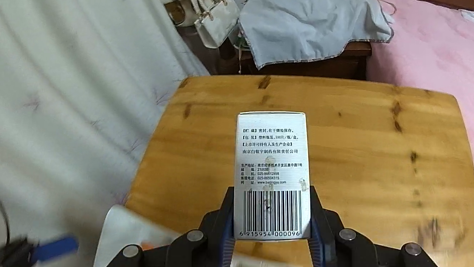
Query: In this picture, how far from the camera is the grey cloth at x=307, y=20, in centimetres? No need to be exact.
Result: It's 69 cm away.
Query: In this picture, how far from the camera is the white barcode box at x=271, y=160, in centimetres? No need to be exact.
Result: It's 10 cm away.
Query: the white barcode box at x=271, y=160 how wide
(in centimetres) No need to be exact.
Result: I'd say 3 cm.
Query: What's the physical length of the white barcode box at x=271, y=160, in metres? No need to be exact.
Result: around 0.06 m
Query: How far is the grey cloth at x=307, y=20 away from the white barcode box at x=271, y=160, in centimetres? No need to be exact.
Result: That's roughly 72 cm.
